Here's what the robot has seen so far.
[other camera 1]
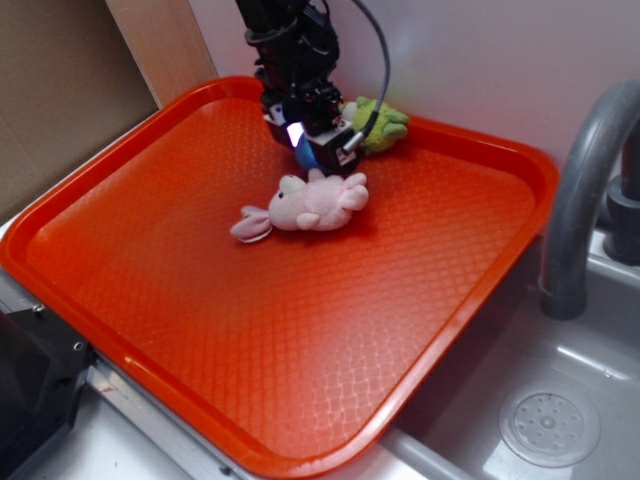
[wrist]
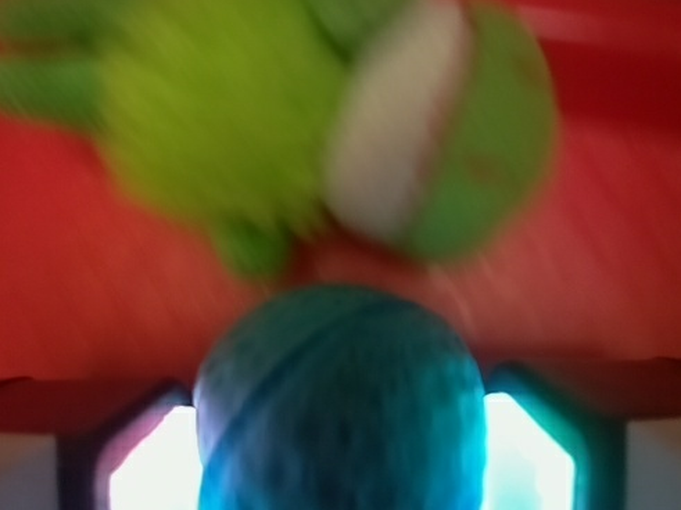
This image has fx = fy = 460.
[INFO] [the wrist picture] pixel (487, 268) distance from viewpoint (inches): 3.5
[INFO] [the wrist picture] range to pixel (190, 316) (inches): 3.6
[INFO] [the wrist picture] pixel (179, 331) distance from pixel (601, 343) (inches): 3.3
